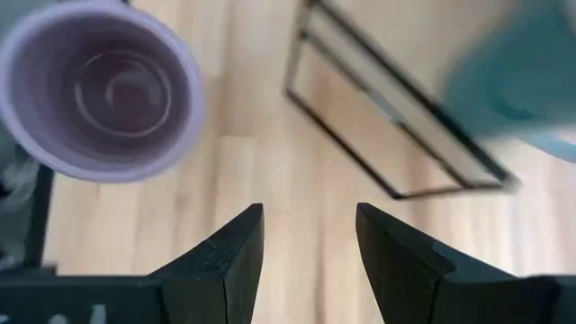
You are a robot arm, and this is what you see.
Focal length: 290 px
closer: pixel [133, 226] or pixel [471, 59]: Pixel [471, 59].
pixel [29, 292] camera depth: 34 millimetres.
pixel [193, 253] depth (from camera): 67 millimetres.
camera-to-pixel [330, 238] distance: 366 millimetres.
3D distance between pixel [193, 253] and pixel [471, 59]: 233 millimetres.
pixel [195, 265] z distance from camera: 61 millimetres.
